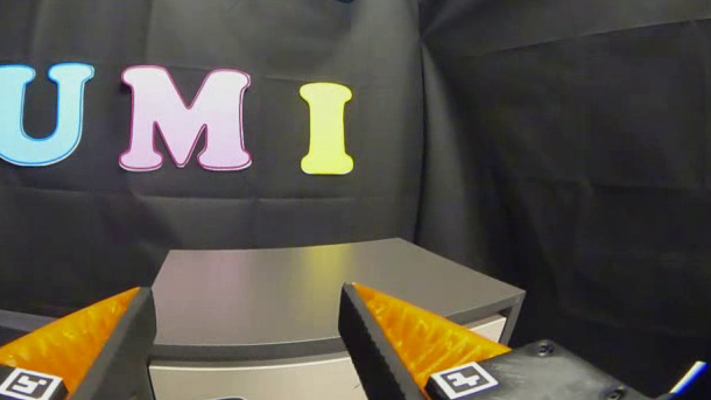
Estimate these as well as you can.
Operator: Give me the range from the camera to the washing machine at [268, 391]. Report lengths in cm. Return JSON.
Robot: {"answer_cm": 29.0}
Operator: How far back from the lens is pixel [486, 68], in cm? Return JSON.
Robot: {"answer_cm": 92.3}
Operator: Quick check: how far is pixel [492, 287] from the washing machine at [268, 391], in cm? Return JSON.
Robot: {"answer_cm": 24.4}
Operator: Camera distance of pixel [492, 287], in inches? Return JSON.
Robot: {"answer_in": 15.0}
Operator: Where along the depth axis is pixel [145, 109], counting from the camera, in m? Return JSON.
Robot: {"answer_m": 0.833}
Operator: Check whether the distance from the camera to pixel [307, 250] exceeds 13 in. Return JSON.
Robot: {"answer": true}
